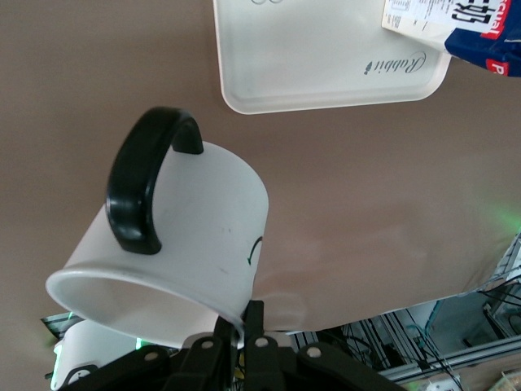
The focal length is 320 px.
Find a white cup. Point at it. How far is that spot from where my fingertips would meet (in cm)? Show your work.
Where the fingertips would meet: pixel (243, 318), depth ≈ 16.4 cm
White cup: pixel (185, 268), depth ≈ 13.0 cm
Forward = object depth − fingertip depth = 13.0 − 16.4 = -3.4 cm
Right of the fingertips ≈ -2.2 cm
Down from the fingertips ≈ -3.4 cm
Distance = √(forward² + right² + down²) = √((-3.4)² + (-2.2)² + (-3.4)²) = 5.3 cm
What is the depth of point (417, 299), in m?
0.817
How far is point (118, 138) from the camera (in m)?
0.402
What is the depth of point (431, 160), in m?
0.536
